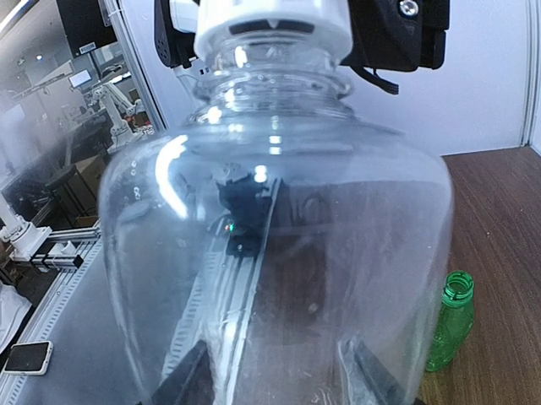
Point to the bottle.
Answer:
[270, 237]

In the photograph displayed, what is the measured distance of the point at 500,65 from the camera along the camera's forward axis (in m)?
0.501

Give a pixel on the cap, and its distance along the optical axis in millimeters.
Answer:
(270,20), 43 millimeters

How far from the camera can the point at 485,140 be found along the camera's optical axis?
24.40 inches

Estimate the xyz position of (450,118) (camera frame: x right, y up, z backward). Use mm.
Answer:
(441, 206, -605)

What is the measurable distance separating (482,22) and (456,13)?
74mm

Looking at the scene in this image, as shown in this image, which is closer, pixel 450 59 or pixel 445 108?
pixel 450 59

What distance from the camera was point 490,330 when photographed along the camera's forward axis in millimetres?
279

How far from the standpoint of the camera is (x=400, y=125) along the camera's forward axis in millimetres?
638

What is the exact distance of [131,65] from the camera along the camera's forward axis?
2.031ft

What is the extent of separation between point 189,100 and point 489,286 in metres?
0.743

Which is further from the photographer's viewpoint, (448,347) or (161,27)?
(161,27)

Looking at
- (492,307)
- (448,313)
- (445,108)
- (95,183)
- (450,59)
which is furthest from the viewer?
(95,183)

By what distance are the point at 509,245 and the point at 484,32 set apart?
49.0 centimetres

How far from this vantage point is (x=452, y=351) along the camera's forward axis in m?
0.231

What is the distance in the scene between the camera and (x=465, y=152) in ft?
2.133

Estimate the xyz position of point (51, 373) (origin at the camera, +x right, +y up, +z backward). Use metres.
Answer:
(-0.433, -0.336, -0.367)

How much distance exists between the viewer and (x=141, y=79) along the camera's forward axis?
2.110ft

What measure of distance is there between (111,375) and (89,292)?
9.69 inches
